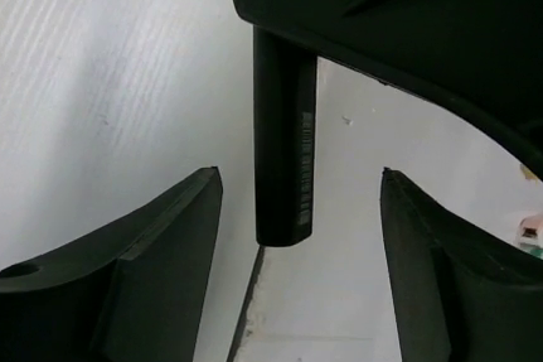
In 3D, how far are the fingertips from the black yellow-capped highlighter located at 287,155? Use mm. around 16 mm
